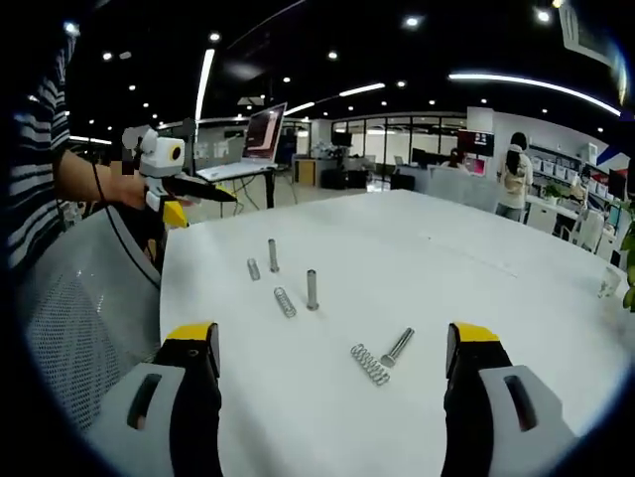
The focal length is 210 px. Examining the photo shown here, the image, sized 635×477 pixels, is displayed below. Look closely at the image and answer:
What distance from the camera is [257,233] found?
0.53 metres

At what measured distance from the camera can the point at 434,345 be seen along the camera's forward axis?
20.0cm

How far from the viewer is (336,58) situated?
3.05 meters

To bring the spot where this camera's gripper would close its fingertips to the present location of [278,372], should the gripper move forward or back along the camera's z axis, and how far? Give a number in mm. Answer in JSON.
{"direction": "forward", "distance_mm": 50}

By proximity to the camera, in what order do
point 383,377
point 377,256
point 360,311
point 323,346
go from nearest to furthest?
1. point 383,377
2. point 323,346
3. point 360,311
4. point 377,256

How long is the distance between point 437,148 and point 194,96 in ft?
21.13

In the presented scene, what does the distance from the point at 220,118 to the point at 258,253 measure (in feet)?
20.18

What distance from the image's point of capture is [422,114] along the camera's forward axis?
474.3 cm

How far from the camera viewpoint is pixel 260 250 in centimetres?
43.1

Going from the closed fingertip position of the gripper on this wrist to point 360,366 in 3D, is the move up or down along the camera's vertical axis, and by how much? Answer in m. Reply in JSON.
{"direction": "down", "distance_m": 0.073}

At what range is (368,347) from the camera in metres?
0.21

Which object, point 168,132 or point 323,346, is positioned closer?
point 323,346

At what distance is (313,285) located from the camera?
0.26m

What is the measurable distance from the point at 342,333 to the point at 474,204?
1092 mm

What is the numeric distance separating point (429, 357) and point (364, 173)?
5.78m

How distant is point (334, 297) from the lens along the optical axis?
0.30 m

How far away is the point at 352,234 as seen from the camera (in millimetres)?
526

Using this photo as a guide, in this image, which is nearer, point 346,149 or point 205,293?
point 205,293

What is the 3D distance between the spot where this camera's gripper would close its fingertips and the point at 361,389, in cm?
9.4

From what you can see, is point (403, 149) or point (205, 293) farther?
point (403, 149)

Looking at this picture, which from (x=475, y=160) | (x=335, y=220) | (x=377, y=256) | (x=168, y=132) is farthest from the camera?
(x=168, y=132)

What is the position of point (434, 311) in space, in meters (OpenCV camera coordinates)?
(0.150, 0.107, 0.254)

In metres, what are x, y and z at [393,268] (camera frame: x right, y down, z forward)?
(0.121, 0.061, 0.367)

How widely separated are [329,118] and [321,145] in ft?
2.96

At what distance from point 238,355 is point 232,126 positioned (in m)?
6.21

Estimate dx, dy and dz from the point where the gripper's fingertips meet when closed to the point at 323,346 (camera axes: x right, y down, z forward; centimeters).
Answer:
(-0.7, 6.2, 8.6)

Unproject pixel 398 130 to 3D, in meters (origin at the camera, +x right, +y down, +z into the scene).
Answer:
(2.015, -2.937, 5.173)
